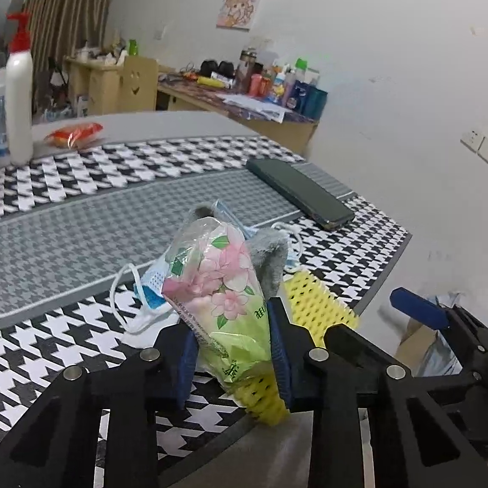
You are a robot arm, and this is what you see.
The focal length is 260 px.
| the red snack packet @ (76, 136) camera distance (cm) | 29.4 |
| true width of the flowered green-and-pink tissue pack @ (210, 285) (cm) | 3.5 |
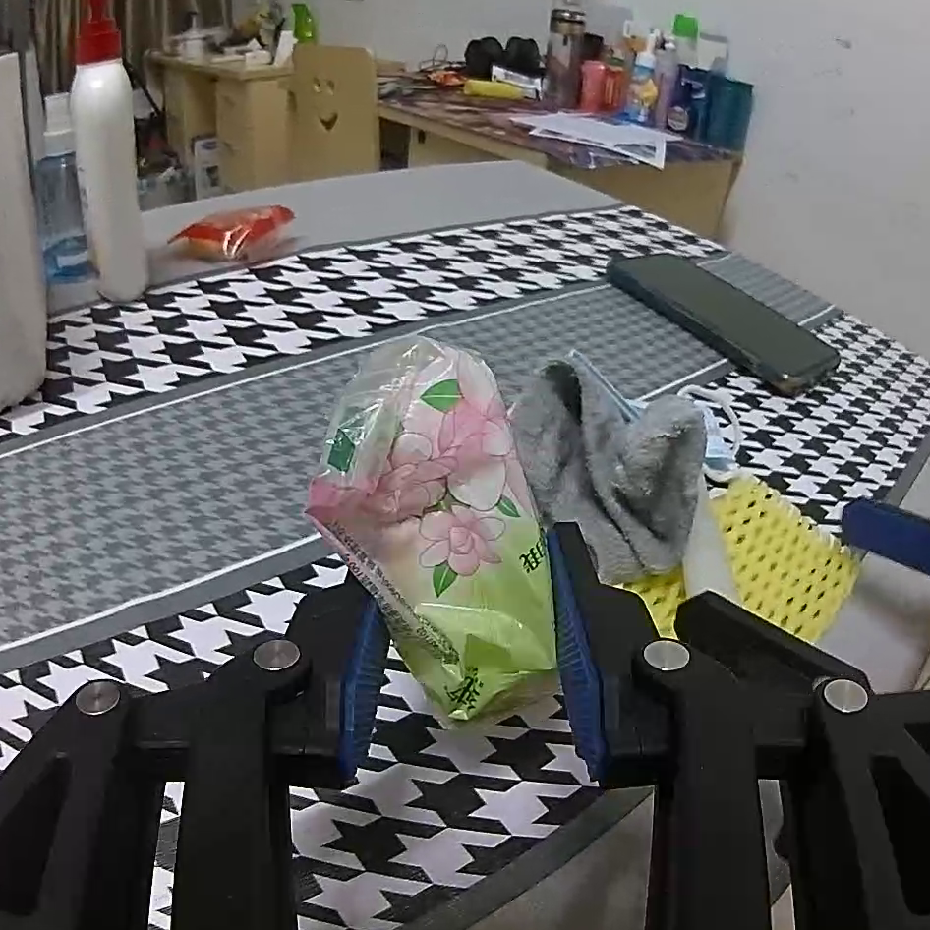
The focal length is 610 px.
| the flowered green-and-pink tissue pack @ (423, 499) camera distance (cm) | 10.2 |
